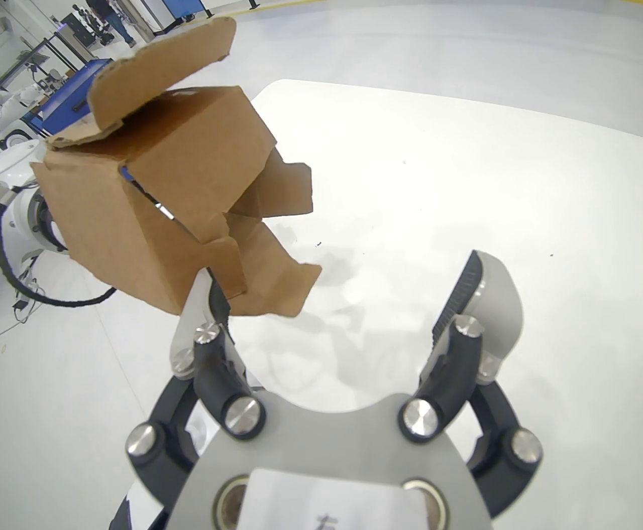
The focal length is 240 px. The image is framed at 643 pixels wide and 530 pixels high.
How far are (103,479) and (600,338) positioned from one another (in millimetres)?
1713

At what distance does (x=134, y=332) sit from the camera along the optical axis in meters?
1.219

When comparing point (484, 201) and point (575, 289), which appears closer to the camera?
point (575, 289)

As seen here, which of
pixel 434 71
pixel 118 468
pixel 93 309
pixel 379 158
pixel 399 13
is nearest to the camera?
pixel 379 158

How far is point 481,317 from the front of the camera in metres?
0.078

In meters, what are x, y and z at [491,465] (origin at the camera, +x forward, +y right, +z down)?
(0.059, 0.041, 0.056)

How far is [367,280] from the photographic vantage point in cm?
34.4

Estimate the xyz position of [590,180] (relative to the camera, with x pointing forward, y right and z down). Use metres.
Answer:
(0.320, 0.359, -0.098)

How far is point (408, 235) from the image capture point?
35.8 centimetres

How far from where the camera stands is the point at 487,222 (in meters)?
0.335

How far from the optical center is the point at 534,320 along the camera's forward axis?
10.51 inches

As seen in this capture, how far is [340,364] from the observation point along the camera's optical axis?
30.2 centimetres

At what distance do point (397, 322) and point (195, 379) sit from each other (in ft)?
0.895

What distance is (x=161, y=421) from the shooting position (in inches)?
2.64

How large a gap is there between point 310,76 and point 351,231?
222.0 cm

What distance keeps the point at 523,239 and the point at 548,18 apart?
7.921 feet

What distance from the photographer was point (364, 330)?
0.313m

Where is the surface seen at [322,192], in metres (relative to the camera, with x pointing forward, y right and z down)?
(0.444, -0.015, -0.109)

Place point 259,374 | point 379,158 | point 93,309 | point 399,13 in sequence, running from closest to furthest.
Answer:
1. point 259,374
2. point 379,158
3. point 93,309
4. point 399,13

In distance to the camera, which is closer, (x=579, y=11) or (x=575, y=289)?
(x=575, y=289)

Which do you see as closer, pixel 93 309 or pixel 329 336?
pixel 329 336

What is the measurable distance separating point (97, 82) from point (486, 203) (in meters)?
0.411

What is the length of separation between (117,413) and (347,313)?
142.7cm
